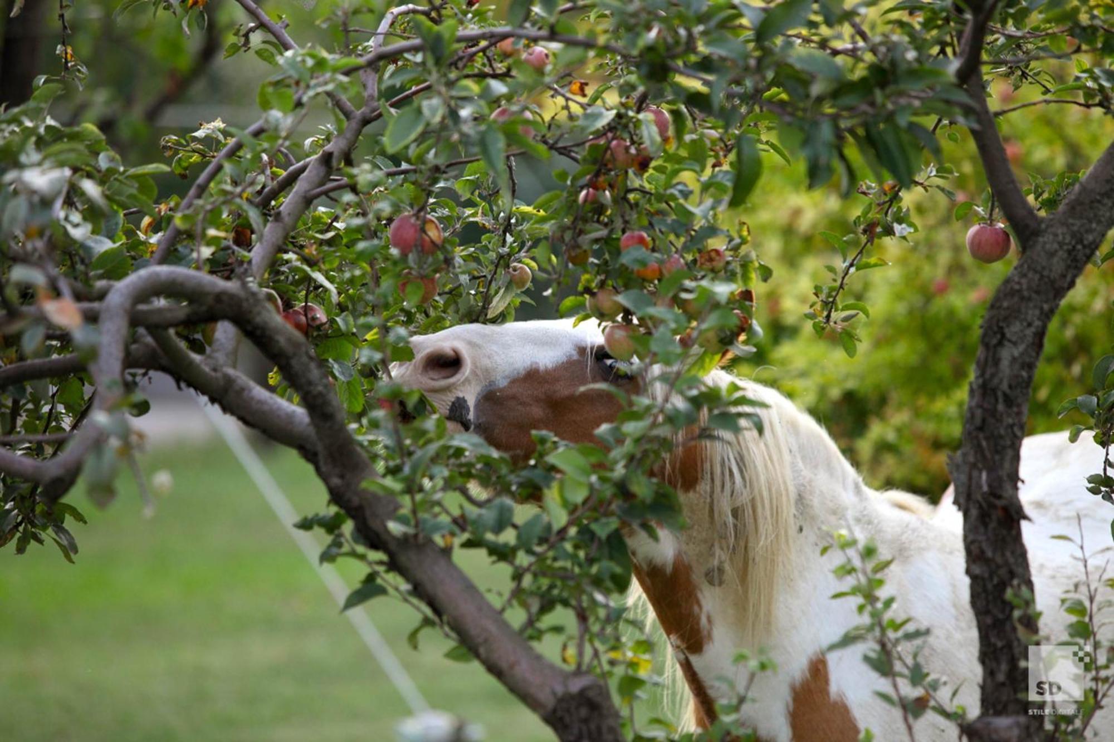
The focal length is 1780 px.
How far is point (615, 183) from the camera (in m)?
2.465
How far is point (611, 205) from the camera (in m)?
2.451
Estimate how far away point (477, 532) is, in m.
2.213
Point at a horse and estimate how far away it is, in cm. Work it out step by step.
Position in the image: (766, 531)
Edge pixels: (399, 364), (1106, 709)
Span in pixels = sqrt((1106 - 399)**2 + (709 - 364)**2) = 787 px
True span ~ 130.0 cm
Distance from the camera = focal length * true span / span in pixels = 1780 * 130.0 / 787 = 294.0 cm
